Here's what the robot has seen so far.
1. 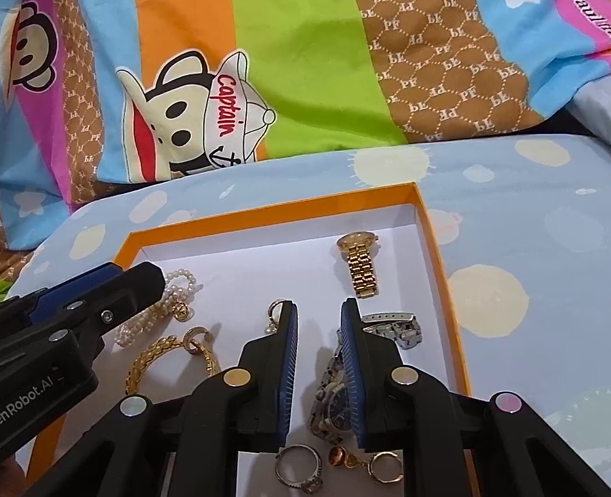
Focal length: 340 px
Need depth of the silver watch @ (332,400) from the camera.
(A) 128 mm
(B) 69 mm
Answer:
A
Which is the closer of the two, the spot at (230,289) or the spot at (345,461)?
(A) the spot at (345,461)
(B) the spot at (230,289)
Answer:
A
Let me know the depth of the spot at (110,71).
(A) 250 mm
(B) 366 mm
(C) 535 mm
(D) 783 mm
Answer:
B
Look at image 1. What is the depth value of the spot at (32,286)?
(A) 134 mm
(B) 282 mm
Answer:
B
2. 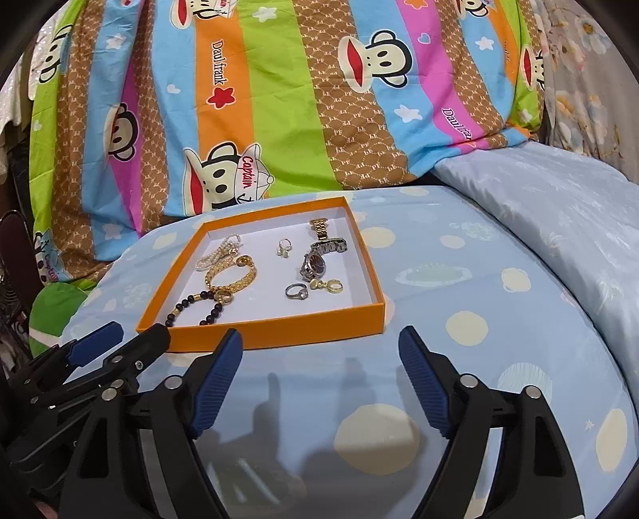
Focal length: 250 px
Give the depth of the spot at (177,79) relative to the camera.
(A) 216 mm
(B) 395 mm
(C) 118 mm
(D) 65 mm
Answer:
B
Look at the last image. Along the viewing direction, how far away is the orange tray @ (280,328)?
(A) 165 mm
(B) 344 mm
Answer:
A
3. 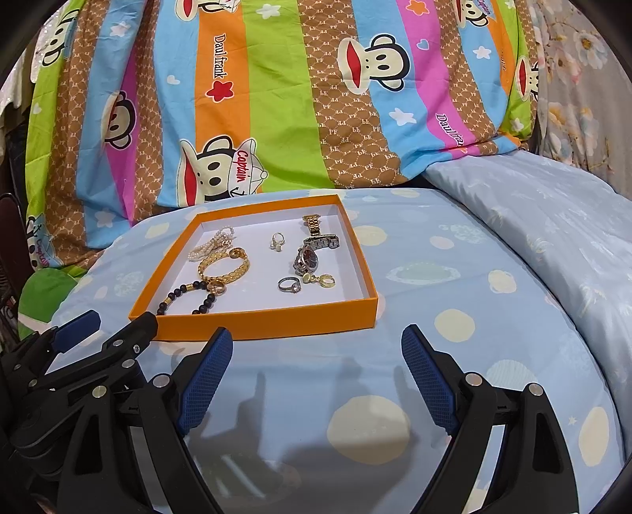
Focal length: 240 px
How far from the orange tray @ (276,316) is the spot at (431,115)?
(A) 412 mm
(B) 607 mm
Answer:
B
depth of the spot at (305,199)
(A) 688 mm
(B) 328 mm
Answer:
B
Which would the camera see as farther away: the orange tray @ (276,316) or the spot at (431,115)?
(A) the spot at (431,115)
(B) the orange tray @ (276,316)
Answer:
A
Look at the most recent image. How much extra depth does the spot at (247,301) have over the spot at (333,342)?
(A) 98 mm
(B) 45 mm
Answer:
B
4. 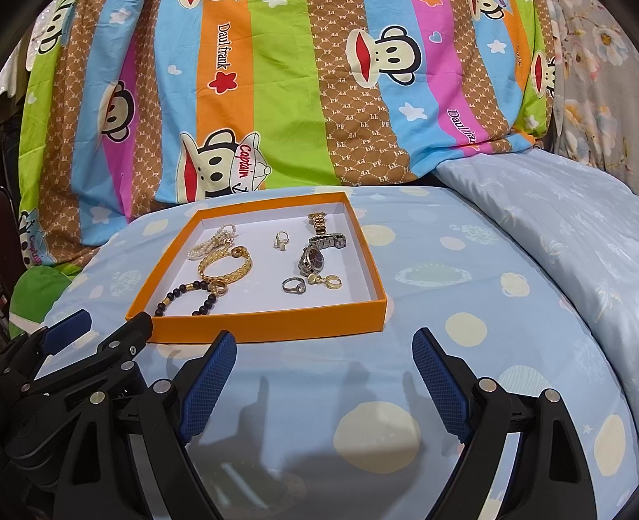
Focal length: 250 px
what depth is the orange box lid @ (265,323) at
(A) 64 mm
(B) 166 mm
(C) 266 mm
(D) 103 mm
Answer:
B
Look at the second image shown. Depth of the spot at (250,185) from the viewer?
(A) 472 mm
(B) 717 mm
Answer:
A
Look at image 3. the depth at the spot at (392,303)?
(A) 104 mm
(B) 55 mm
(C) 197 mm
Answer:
C
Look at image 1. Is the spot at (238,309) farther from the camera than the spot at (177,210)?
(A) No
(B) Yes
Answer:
A
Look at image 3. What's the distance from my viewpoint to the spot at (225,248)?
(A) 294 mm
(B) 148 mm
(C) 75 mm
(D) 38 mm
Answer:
A
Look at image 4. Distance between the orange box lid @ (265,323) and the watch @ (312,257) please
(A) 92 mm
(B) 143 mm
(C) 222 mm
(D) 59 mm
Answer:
A
